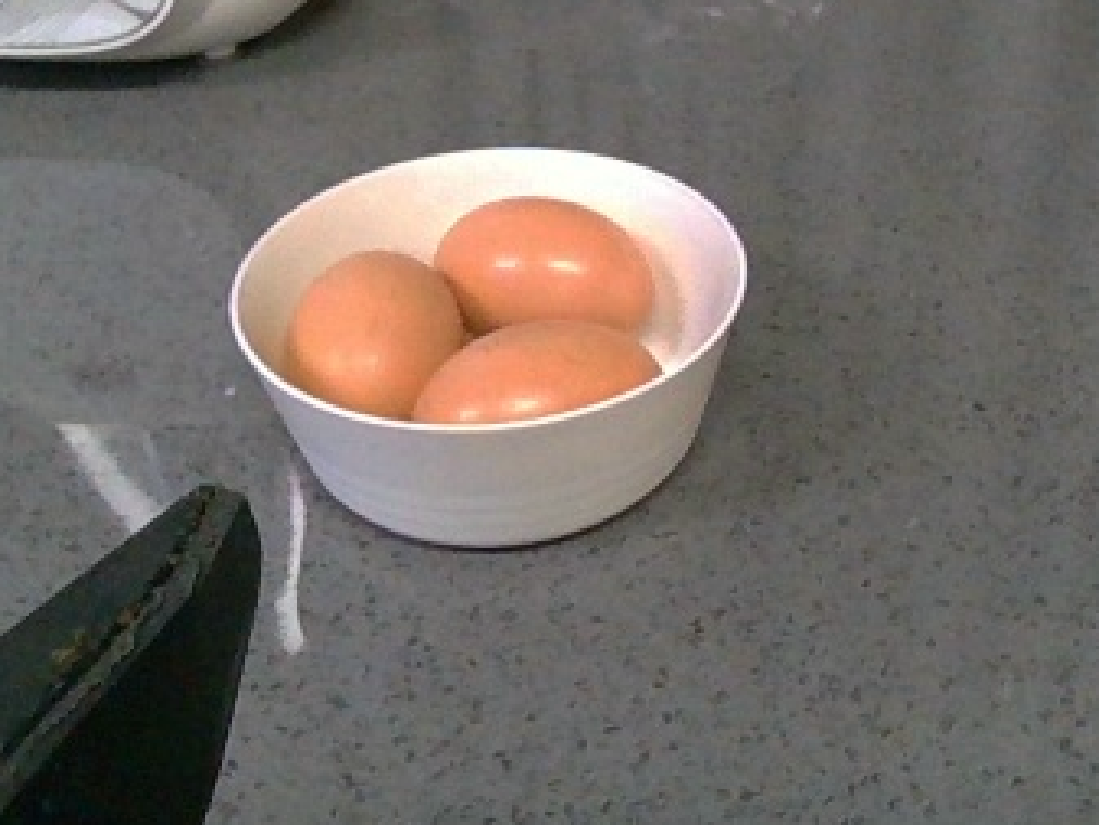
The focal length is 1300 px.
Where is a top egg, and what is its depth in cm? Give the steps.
Position in the image: (533, 255)
Edge pixels: (435, 264), (647, 264)
Apparent size = 647 - 435 = 212 px
Physical size ≈ 5.3 cm
Depth = focal length · physical size / apparent size = 1300 · 5.3 / 212 = 32.5 cm
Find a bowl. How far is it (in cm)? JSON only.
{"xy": [510, 484], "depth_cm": 26.4}
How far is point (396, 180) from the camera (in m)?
0.336
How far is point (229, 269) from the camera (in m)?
0.389
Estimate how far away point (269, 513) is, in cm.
29.8
